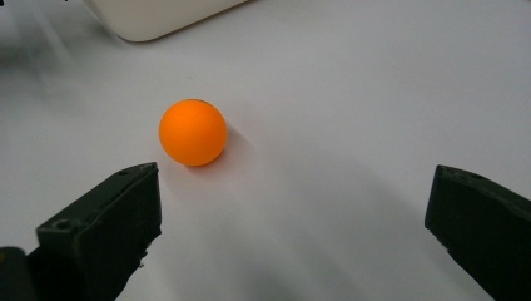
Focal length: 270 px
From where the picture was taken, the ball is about 15.0 centimetres away.
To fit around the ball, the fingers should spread 3.8 centimetres.
